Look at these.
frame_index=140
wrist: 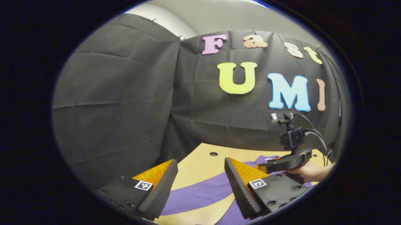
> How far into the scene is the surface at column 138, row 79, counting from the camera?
725 millimeters
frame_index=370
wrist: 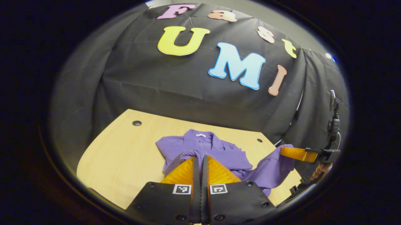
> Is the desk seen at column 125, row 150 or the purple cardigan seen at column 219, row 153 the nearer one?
the desk
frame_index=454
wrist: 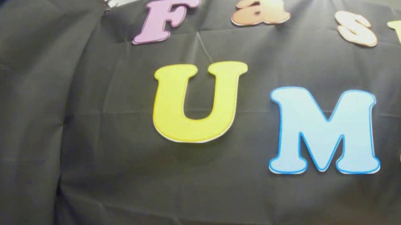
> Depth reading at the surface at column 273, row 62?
752 millimeters
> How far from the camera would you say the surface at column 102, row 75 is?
983 millimeters
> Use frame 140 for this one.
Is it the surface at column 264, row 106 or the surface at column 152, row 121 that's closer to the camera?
the surface at column 264, row 106
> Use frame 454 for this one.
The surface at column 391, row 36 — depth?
656 millimeters
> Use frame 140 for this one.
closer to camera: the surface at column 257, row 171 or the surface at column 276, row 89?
the surface at column 257, row 171
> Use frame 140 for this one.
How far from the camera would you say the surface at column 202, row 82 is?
960 millimeters
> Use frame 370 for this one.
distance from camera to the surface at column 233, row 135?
685 millimeters
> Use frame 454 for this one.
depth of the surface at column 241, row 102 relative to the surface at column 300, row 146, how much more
117 millimeters
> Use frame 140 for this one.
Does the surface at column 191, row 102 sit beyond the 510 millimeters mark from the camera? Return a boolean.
true
